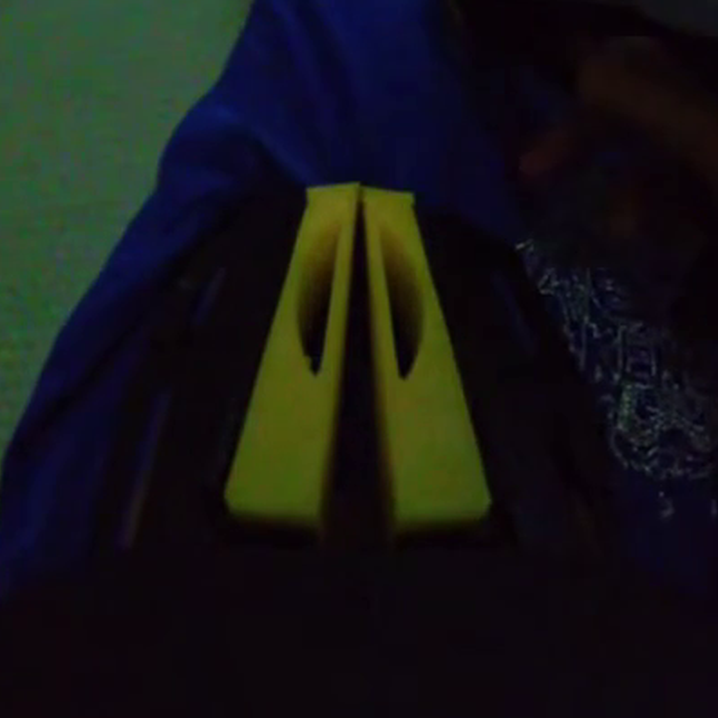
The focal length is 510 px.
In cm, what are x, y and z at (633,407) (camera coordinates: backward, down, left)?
(-26.0, 3.3, -15.0)

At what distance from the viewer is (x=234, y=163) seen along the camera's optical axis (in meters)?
0.253

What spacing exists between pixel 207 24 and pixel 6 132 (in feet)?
0.502

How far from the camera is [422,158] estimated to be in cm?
27.0

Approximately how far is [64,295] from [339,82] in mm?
201

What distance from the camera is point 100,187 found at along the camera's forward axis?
257 mm

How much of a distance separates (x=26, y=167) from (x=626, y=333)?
1.212ft

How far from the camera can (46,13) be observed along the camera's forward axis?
0.879 feet

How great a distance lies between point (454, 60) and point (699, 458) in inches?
11.16

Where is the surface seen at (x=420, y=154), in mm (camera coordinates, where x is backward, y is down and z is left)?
(-270, -115, -35)

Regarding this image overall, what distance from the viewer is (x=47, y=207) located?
0.836 feet

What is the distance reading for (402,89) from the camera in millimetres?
272

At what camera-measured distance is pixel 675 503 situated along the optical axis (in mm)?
257

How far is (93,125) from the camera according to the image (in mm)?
261

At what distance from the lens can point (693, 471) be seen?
25.9 centimetres

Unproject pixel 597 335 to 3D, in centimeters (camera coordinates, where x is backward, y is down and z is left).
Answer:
(-26.3, -0.8, -13.1)

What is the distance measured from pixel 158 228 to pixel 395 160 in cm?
13.6

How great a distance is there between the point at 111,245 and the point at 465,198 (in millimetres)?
200
